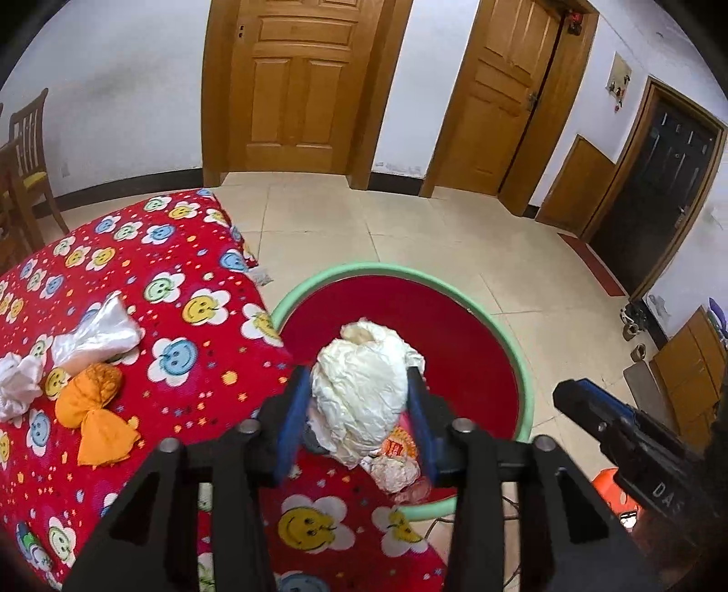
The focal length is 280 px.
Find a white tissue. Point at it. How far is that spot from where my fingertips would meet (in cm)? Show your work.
Where the fingertips would meet: at (360, 374), depth: about 13.1 cm
White tissue: at (360, 373), depth: about 10.7 cm
Forward = object depth - fingertip depth = 10.7 - 13.1 = -2.4 cm
Right of the fingertips: about 0.0 cm
Down from the fingertips: about -0.7 cm
Straight-line distance = sqrt(forward^2 + right^2 + down^2) = sqrt((-2.4)^2 + 0.0^2 + (-0.7)^2) = 2.5 cm
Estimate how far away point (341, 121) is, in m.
1.431
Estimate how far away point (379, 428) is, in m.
0.101
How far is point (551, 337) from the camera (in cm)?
107.0
